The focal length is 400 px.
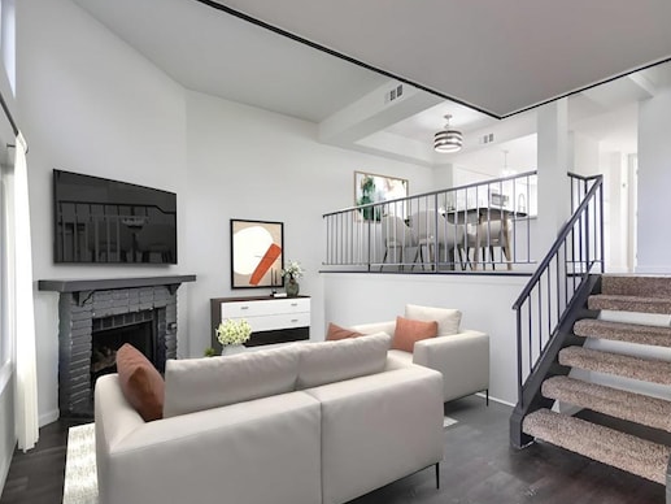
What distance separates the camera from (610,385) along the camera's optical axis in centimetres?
339

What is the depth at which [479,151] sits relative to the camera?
7804 mm

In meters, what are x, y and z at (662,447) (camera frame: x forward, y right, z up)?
(2.29, 1.98, -1.18)

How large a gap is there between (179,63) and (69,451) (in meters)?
4.24

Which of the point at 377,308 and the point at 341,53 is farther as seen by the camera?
the point at 377,308

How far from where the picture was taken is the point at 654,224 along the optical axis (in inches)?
184

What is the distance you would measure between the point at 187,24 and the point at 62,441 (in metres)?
4.00

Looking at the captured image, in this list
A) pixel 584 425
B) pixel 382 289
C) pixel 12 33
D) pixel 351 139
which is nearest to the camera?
pixel 584 425

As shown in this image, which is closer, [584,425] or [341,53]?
[341,53]

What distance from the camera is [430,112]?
6305 millimetres

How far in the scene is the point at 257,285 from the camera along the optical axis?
630 cm

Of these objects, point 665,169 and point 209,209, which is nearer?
point 665,169

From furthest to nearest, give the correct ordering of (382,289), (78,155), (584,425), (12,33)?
1. (382,289)
2. (78,155)
3. (12,33)
4. (584,425)

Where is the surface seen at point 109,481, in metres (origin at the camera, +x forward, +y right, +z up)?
(1.58, -0.84, -0.86)

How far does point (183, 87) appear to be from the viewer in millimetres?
5606

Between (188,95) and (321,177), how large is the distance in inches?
96.5

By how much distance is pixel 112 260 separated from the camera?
4.30 metres

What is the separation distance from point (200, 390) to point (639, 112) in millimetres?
5920

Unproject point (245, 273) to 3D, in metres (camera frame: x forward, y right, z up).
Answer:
(6.23, -1.36, -0.32)

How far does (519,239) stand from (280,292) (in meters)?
4.29

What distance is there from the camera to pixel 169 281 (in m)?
4.80

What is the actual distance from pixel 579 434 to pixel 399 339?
5.70 feet

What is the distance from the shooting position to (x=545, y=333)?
139 inches
